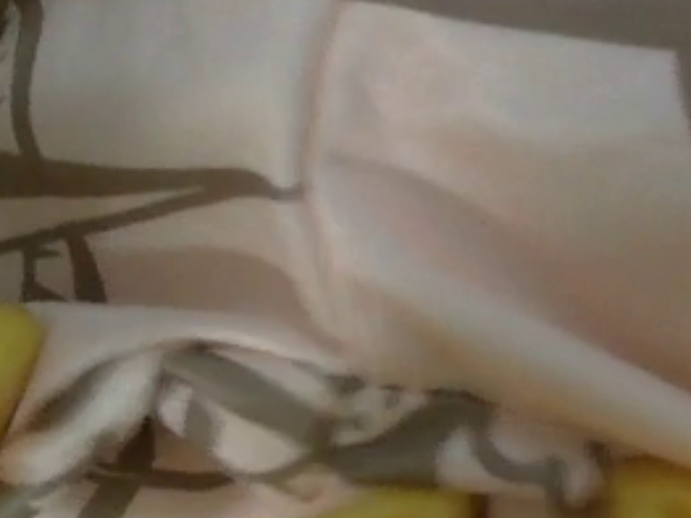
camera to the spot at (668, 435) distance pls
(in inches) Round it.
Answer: 3
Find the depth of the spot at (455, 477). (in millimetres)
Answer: 85
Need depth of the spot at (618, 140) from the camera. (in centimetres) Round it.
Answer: 8
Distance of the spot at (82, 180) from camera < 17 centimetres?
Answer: yes
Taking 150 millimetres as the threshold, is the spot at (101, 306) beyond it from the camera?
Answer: no
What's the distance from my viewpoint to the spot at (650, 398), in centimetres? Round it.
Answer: 8
